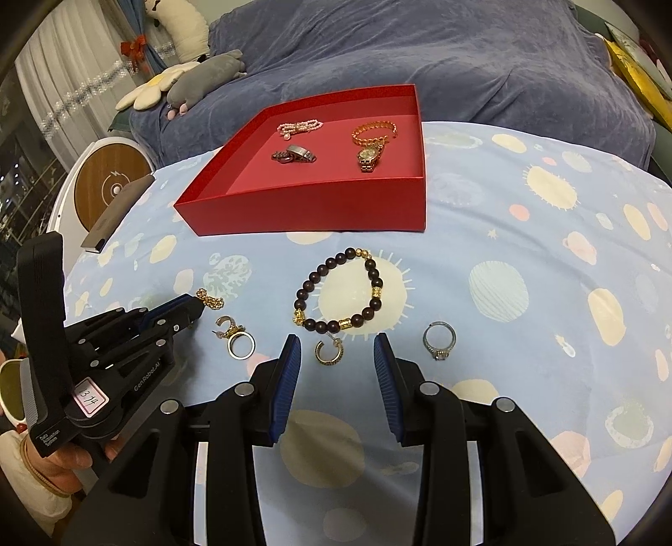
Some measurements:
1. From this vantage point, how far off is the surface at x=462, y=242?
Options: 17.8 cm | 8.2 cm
17.8 cm
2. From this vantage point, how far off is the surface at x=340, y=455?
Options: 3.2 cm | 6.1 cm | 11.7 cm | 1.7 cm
11.7 cm
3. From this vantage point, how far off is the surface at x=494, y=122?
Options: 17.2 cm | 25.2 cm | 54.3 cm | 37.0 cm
54.3 cm
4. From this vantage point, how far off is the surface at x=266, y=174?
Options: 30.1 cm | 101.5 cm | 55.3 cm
30.1 cm
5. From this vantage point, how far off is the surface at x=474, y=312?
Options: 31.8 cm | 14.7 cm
14.7 cm
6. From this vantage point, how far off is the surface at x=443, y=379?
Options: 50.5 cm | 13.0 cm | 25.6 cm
13.0 cm
